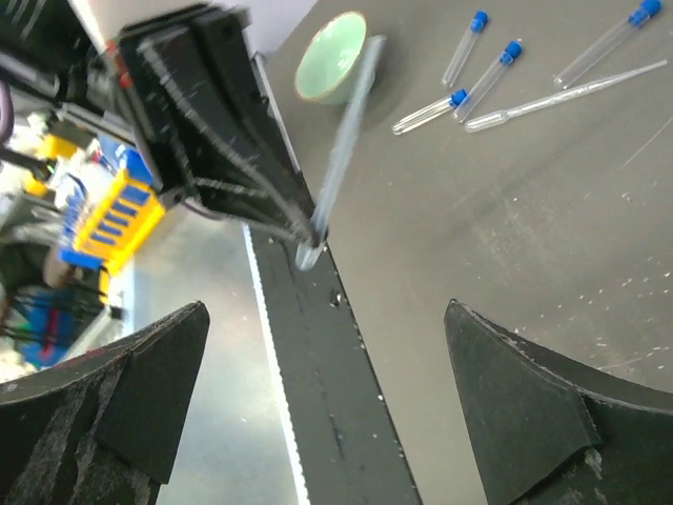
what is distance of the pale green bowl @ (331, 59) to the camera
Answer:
Depth: 0.533 metres.
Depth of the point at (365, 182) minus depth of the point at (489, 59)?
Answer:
My estimate is 0.068 metres.
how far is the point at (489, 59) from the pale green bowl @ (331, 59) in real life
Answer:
roughly 0.209 metres
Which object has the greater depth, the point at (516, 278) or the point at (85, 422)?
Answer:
The more distant is the point at (516, 278).
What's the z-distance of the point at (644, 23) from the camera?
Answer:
It's about 0.321 metres away.
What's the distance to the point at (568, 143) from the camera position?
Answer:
0.333 metres, roughly.
